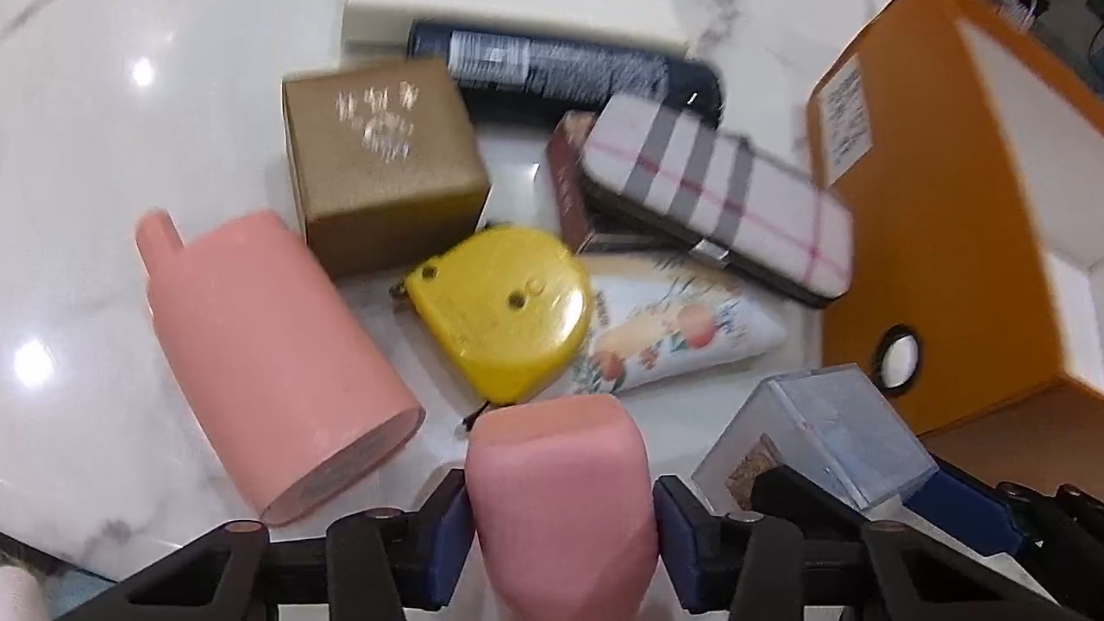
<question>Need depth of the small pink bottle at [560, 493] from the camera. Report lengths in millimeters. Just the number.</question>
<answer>124</answer>
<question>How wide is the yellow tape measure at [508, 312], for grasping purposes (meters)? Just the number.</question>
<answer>0.052</answer>
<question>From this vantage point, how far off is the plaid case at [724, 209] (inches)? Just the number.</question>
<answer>8.4</answer>
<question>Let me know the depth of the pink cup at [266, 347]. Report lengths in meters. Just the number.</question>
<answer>0.148</answer>
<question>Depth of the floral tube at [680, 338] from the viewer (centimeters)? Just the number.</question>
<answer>22.1</answer>
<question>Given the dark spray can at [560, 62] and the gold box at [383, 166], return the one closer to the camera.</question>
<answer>gold box</answer>
